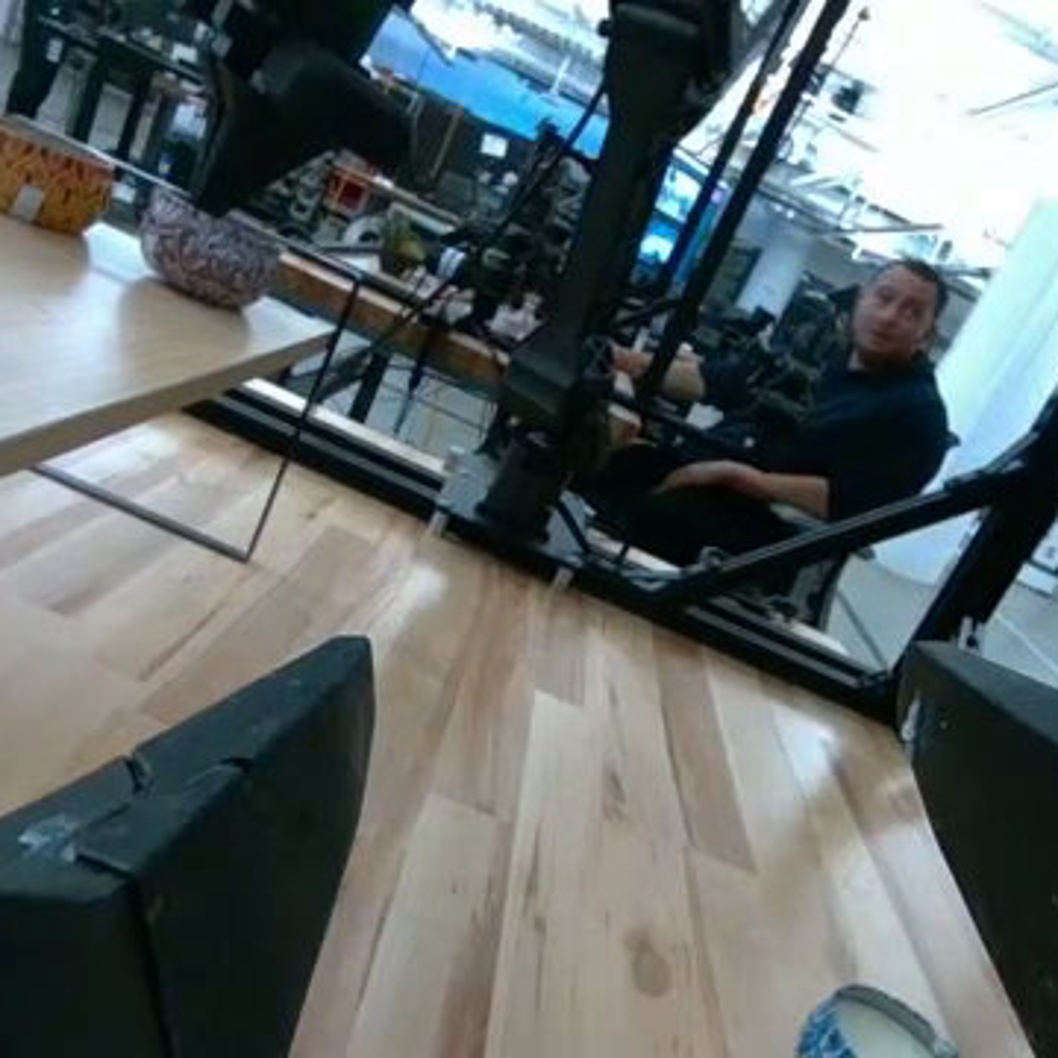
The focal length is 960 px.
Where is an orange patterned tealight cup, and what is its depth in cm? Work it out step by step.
Location: (39, 174)
Opposite edges: (18, 215), (56, 132)
Size in the image = sqrt((56 - 18)^2 + (215 - 132)^2) = 91 px
True size ≈ 4.1 cm
Distance from the camera = focal length * true size / size in the image = 960 * 4.1 / 91 = 43.3 cm
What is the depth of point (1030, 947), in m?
0.085
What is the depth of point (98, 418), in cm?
27.9
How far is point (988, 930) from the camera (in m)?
0.091
